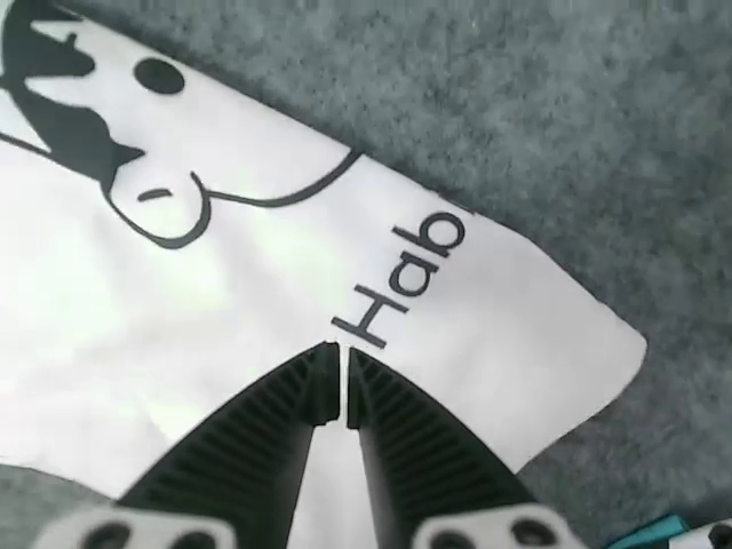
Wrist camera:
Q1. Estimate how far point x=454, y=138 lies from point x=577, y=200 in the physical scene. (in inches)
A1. approximately 1.6 inches

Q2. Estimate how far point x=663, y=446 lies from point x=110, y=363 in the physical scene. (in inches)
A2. approximately 7.6 inches

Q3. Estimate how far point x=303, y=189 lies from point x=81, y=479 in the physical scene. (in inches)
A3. approximately 5.5 inches

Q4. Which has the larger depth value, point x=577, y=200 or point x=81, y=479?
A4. point x=81, y=479

